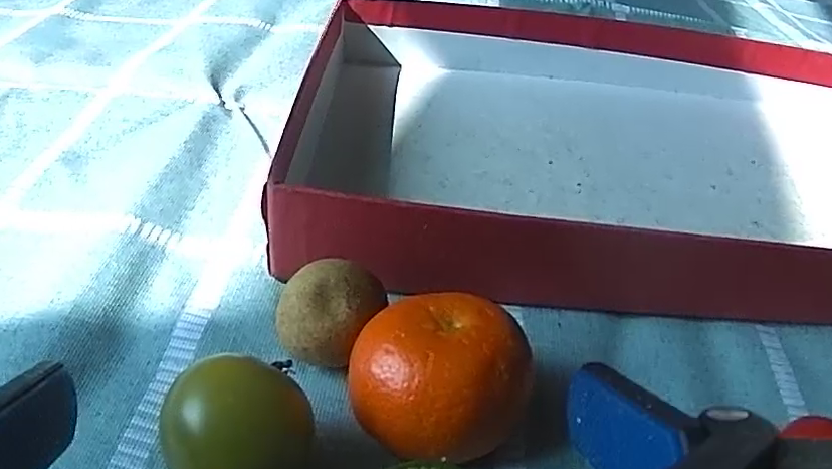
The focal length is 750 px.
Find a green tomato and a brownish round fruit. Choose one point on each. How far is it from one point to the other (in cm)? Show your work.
Green tomato: at (234, 422), depth ≈ 14.7 cm
Brownish round fruit: at (330, 300), depth ≈ 18.8 cm
Gap across the image ≈ 2.8 cm
Depth gap = 18.8 − 14.7 = 4.1 cm
Straight-line distance = √(gap across the image² + depth gap²) = √(2.8² + 4.1²) = 5.0 cm
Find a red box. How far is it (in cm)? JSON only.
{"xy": [531, 159], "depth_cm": 29.5}
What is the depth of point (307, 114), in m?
0.277
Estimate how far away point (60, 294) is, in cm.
21.5
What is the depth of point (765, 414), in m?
0.181
